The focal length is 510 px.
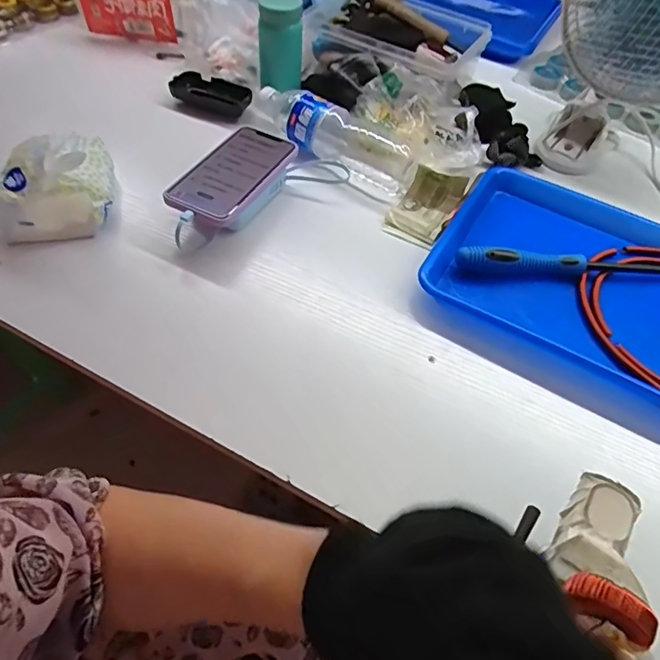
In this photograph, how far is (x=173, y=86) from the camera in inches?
27.75

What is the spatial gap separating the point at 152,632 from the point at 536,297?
0.50 m

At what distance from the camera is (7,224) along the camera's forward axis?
49.9 cm

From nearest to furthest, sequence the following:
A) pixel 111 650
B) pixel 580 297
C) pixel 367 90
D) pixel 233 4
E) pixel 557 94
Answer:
1. pixel 111 650
2. pixel 580 297
3. pixel 367 90
4. pixel 233 4
5. pixel 557 94

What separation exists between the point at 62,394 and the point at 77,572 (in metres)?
1.03

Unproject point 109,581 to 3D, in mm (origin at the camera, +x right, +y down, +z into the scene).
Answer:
(-122, 138, 281)

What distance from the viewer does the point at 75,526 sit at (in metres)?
0.27

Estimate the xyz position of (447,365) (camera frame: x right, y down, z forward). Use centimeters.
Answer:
(10.9, 3.3, 47.8)

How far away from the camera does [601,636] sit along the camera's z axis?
0.27m

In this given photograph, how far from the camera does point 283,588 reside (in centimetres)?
25.0

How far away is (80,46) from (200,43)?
21.9 cm

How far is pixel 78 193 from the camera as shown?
50.6 cm

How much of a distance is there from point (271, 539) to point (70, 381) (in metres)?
1.05

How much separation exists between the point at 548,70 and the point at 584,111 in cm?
22.7

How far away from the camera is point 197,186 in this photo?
53.5 cm

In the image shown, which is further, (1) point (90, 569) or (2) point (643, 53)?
(2) point (643, 53)

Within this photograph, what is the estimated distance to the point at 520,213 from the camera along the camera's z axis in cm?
66.4

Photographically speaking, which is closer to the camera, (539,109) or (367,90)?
(367,90)

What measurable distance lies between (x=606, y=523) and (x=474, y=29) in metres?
0.75

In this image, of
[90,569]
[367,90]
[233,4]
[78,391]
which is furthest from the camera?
[78,391]

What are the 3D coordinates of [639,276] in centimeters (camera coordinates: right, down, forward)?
(34.3, -5.9, 57.1)

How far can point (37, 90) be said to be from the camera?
870 millimetres

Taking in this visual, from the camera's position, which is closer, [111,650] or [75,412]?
[111,650]
